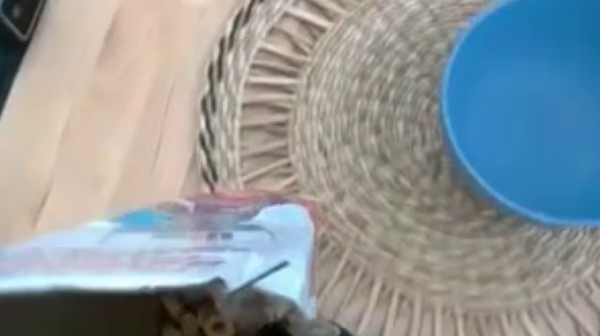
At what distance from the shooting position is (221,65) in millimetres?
489

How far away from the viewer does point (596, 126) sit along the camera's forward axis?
461 millimetres

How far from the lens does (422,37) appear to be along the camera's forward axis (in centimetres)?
49.5

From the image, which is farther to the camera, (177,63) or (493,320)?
(177,63)

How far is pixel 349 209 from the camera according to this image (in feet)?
1.498

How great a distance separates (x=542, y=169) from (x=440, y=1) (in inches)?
5.65

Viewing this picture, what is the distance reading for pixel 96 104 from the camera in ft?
1.590

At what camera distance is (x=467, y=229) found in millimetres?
453

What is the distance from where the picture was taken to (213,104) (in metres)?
0.482

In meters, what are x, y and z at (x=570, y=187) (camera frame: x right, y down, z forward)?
(0.176, 0.014, 0.448)

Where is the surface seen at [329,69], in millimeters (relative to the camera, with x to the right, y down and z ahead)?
(20, -70, 487)

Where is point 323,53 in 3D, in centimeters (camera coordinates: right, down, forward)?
(1.6, -8.2, 49.2)

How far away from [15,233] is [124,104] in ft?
0.403

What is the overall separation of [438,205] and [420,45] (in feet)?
0.389

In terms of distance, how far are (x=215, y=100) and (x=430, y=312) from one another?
0.211 m

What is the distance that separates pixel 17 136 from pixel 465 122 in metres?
0.319

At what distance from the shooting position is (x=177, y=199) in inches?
18.25

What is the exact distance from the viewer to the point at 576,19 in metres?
0.440

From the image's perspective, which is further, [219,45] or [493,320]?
[219,45]

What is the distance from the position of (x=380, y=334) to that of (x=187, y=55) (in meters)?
0.245

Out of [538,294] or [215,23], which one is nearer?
[538,294]
